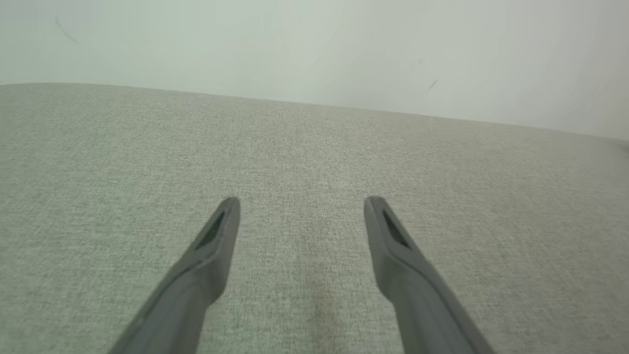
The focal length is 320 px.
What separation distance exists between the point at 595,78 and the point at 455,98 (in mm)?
250

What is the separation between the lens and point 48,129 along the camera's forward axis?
21.4 centimetres

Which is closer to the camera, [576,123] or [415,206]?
[415,206]

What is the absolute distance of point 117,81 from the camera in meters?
0.45

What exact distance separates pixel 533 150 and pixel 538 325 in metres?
0.23

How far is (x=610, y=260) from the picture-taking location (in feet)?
0.59

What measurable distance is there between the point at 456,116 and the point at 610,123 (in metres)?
0.32

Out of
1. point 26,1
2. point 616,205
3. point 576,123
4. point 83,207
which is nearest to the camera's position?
point 83,207

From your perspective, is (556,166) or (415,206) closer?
(415,206)

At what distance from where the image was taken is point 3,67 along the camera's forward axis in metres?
0.42

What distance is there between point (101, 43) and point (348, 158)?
418mm

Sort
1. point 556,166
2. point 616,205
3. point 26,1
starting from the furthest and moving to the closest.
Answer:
point 26,1 → point 556,166 → point 616,205

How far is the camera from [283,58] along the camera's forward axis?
1.544ft

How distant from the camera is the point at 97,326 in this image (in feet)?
0.35

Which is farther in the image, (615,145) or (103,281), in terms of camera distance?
(615,145)

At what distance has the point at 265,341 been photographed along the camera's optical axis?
4.41 inches

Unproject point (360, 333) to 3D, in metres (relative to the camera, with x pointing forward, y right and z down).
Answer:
(0.120, 0.018, 0.062)

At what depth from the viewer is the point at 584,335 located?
13.7 centimetres

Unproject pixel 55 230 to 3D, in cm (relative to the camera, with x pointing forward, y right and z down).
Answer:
(13.6, -12.3, 2.5)

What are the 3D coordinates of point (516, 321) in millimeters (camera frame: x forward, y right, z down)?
(137, 90, 64)

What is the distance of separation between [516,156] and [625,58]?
461 mm

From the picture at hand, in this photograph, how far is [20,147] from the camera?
18.9 centimetres

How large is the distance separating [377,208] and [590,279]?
0.15 meters
